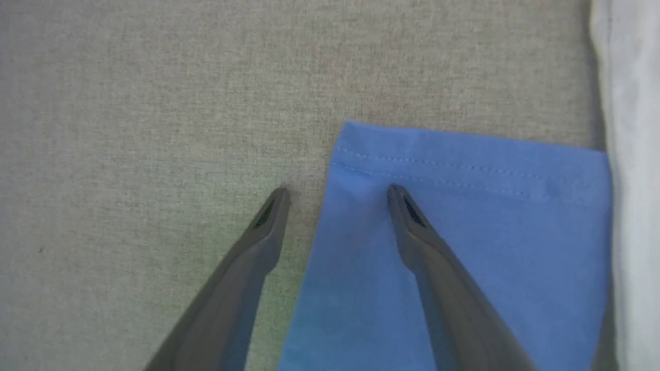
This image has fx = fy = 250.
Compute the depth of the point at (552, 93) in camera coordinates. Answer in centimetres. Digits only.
10.6

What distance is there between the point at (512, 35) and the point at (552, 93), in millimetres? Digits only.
30

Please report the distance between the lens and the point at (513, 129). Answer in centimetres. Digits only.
10.8

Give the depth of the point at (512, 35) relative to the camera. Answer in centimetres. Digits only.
10.6

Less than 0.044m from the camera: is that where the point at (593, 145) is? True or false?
False

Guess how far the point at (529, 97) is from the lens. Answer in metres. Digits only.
0.107

